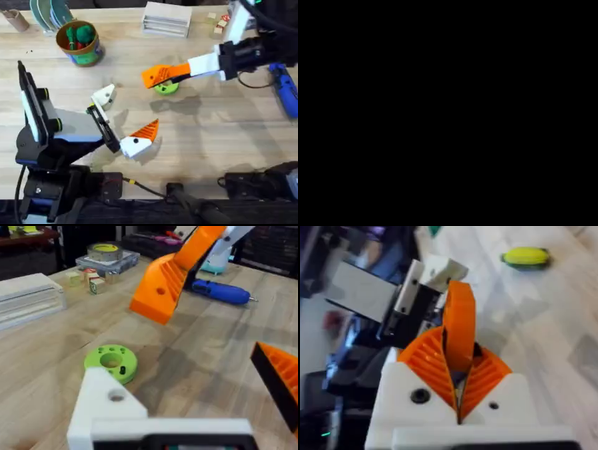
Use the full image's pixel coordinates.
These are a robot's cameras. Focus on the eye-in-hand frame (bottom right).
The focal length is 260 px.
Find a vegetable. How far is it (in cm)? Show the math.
Pixel: (526, 257)
Edges: (525, 247), (525, 270)
Size in the image = 270 - 247 = 23 px
True size: about 3.7 cm
Depth = focal length * true size / size in the image = 260 * 3.7 / 23 = 41.8 cm
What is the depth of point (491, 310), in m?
0.488
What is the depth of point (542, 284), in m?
0.398
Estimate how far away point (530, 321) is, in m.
0.400
